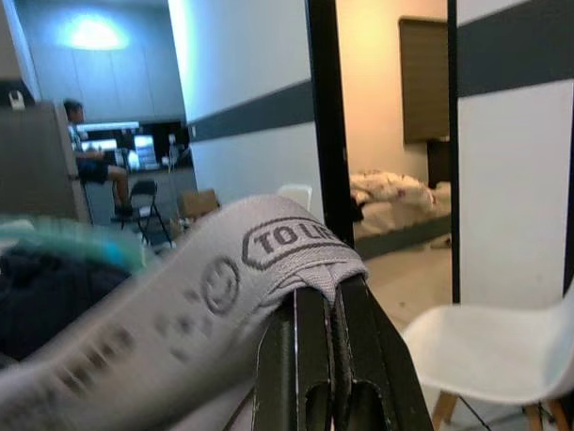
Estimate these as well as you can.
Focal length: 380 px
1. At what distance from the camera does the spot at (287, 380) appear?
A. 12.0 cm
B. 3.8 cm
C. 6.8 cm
C.
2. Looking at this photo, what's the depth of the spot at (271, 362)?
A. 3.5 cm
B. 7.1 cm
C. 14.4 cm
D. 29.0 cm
B.
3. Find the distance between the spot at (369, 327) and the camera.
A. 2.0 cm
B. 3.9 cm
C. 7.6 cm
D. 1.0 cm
C.
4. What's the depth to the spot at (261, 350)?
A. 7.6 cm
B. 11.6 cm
A.
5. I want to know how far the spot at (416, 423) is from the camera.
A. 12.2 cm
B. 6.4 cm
B.
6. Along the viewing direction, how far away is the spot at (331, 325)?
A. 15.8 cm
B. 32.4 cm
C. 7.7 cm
C.
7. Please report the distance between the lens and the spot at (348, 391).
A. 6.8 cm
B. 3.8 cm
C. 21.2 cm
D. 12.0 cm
A.
